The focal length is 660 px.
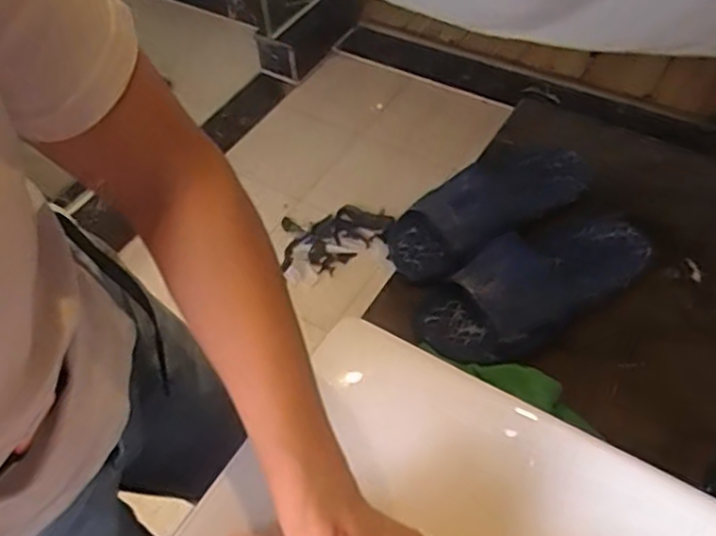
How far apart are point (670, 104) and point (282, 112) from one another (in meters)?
1.17

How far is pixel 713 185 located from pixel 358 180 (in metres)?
1.14

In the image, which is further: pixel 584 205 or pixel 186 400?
pixel 584 205

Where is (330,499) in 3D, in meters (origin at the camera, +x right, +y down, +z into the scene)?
(-0.015, 0.124, 0.355)

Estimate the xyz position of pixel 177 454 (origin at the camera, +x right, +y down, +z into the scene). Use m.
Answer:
(-0.182, 0.188, 0.666)

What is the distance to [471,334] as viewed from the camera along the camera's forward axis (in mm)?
679

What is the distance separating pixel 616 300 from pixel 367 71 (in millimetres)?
1659

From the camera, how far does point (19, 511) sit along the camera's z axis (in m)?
0.39

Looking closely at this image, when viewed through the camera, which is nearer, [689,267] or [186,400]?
[186,400]

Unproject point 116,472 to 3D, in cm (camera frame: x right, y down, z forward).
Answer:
(-19.5, 16.4, 53.1)

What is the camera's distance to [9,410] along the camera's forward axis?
309 millimetres

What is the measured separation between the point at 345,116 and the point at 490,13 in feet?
1.69

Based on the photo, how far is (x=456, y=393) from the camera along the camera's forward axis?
51.6 cm

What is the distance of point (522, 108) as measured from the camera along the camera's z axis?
90.8cm

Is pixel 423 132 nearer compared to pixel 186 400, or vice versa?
pixel 186 400

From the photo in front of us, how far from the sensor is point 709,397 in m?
0.64

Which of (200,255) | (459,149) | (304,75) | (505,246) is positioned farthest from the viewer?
(304,75)

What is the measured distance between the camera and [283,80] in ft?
7.01

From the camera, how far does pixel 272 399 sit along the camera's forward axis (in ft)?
1.17

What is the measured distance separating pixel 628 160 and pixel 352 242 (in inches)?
36.37

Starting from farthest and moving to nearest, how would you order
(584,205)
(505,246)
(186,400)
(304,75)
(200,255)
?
1. (304,75)
2. (584,205)
3. (505,246)
4. (186,400)
5. (200,255)

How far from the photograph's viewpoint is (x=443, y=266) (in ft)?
2.47

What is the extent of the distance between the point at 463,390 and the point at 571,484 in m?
0.10
